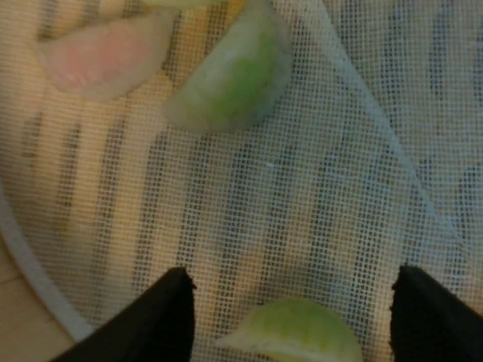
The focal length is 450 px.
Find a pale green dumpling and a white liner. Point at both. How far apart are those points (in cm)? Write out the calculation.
Pale green dumpling: pixel (293, 332), depth: about 12.7 cm
White liner: pixel (411, 125), depth: about 13.0 cm
Gap in the image plane: about 6.7 cm
Depth gap = 13.0 - 12.7 = 0.3 cm
Total distance = sqrt(gap in the image plane^2 + depth gap^2) = sqrt(6.7^2 + 0.3^2) = 6.7 cm
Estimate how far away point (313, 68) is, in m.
0.133
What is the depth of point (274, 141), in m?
0.135
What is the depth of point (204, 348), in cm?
13.4
